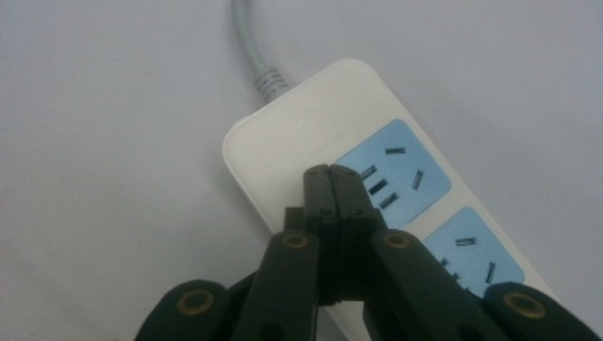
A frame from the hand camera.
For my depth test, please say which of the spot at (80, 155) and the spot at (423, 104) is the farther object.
spot at (423, 104)
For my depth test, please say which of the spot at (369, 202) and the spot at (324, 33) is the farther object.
spot at (324, 33)
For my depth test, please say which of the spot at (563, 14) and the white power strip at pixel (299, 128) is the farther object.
spot at (563, 14)
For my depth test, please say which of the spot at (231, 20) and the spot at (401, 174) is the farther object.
spot at (231, 20)
